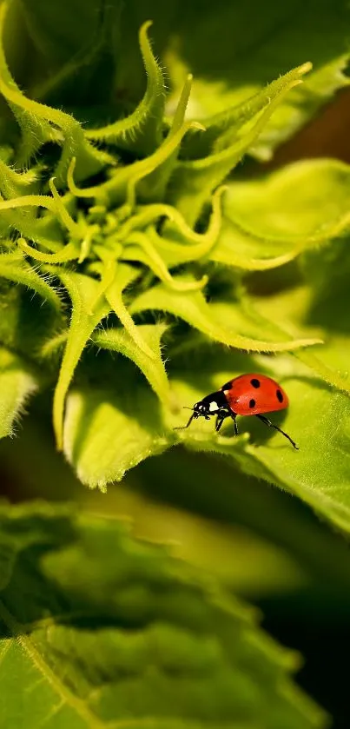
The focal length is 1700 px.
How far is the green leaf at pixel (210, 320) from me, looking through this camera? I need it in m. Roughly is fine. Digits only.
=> 0.14
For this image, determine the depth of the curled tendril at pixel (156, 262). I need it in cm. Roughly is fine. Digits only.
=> 14
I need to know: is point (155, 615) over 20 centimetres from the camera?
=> No
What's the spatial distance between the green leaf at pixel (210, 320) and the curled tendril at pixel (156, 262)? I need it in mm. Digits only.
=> 7
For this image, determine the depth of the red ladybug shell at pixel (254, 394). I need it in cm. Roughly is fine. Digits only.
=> 15
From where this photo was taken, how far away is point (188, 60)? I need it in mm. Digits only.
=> 156
